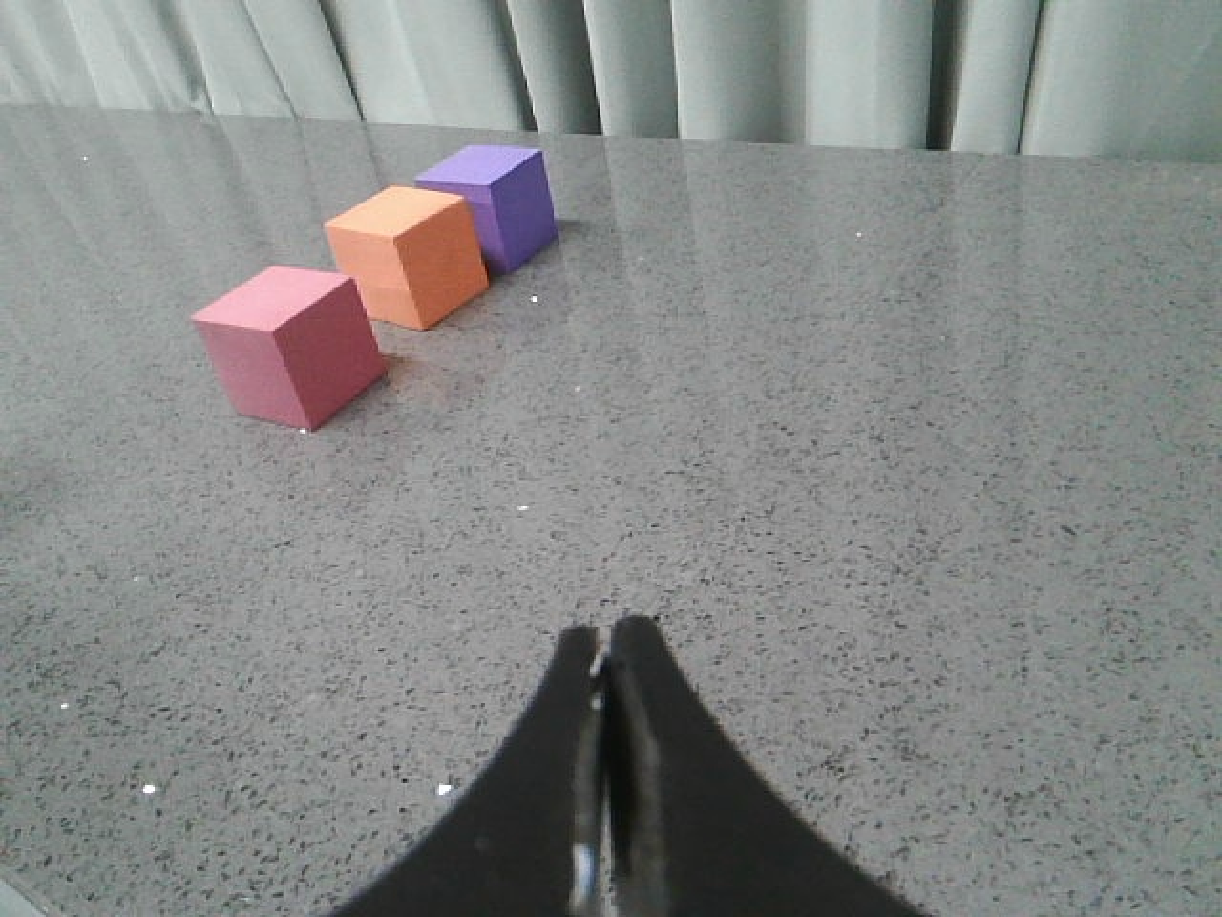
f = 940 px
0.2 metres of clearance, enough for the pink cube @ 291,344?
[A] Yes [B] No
[A] Yes
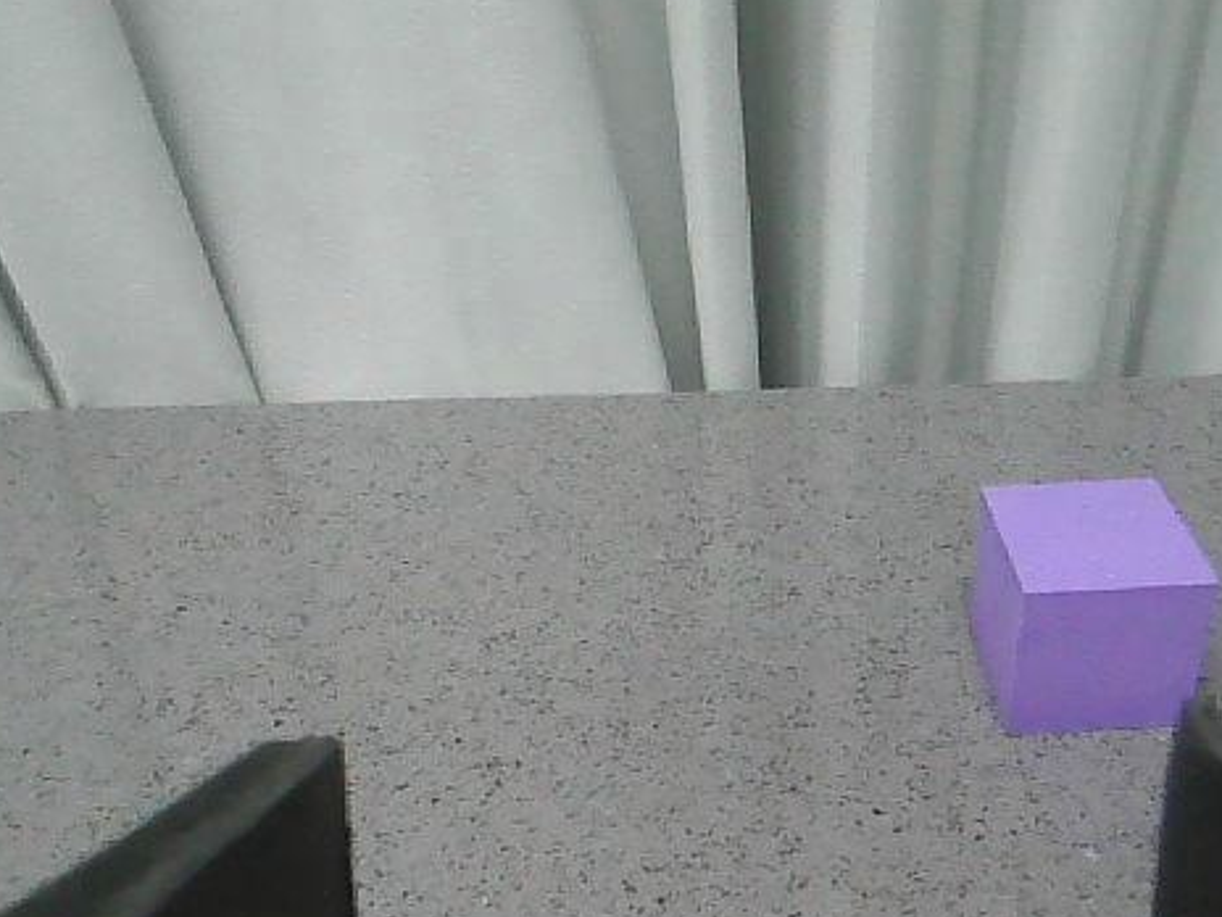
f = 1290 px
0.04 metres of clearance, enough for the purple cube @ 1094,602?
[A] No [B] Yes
[A] No
